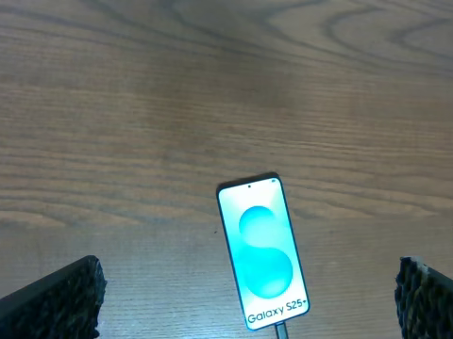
**State the lateral offset of the phone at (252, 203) with respect to the gripper tips. Use centimetres. Digits only. Use signs: + is right.**
-0.4

